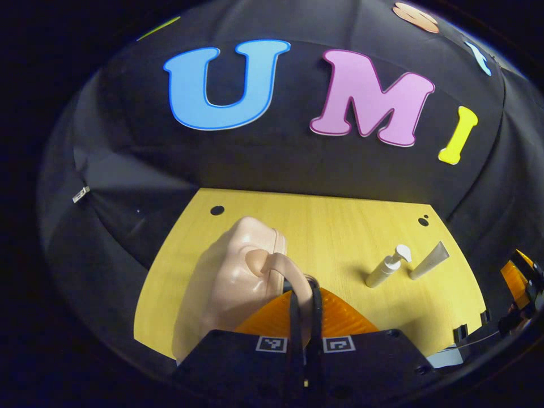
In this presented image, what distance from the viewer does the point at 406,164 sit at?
0.493 m

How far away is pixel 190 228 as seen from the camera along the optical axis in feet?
1.971

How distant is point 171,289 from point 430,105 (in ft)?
3.213

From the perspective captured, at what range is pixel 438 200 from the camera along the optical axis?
58.0 cm

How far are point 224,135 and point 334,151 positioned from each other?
0.338m

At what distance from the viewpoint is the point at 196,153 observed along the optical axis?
57.1cm

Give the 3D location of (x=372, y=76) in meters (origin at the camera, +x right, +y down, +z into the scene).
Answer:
(0.227, -0.381, 0.303)

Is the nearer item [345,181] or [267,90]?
[267,90]

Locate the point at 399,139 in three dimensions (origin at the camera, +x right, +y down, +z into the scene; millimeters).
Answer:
(375, -235, 430)

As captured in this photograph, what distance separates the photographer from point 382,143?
459 mm

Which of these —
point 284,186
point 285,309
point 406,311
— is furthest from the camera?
point 284,186

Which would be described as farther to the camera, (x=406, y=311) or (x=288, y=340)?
(x=406, y=311)

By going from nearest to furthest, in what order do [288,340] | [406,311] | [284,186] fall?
[288,340] → [406,311] → [284,186]

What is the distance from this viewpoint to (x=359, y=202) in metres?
0.688

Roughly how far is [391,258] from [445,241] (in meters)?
0.463

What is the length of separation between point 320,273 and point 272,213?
0.949 feet

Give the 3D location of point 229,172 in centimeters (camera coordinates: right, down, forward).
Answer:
(-15.5, -12.6, 64.3)

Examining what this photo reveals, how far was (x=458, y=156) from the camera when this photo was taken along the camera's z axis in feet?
1.290

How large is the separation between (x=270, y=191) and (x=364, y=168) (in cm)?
36.0

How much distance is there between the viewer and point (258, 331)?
0.078 m

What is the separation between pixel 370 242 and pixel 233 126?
587mm

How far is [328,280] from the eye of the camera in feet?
1.438

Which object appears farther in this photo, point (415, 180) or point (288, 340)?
point (415, 180)
